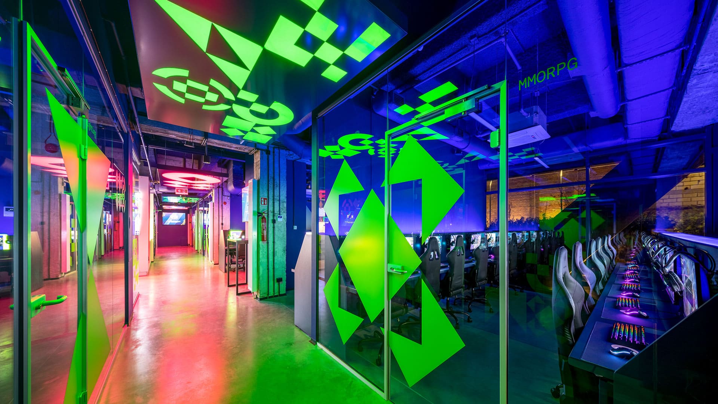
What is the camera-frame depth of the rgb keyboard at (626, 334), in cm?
155.6
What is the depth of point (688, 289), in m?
1.387
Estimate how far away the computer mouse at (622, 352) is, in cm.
135.8
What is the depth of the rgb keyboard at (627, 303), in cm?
211.3
